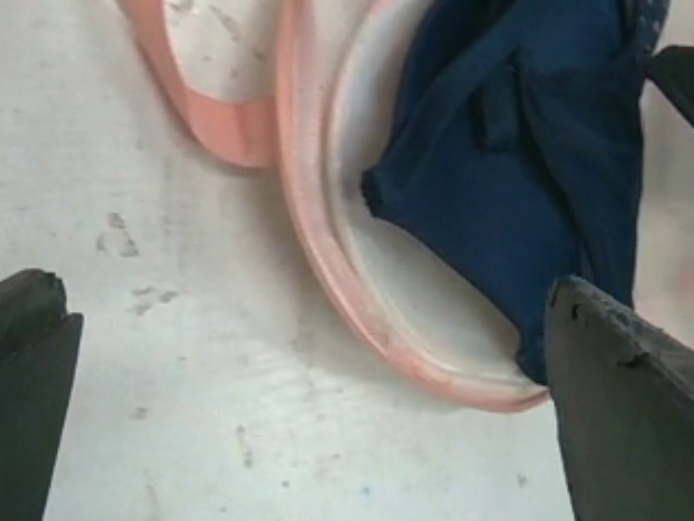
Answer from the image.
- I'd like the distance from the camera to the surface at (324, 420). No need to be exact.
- 33 cm or so.
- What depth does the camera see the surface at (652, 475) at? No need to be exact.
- That's 10 cm.
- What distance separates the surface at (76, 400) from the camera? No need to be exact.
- The camera is 27 cm from the surface at (76, 400).
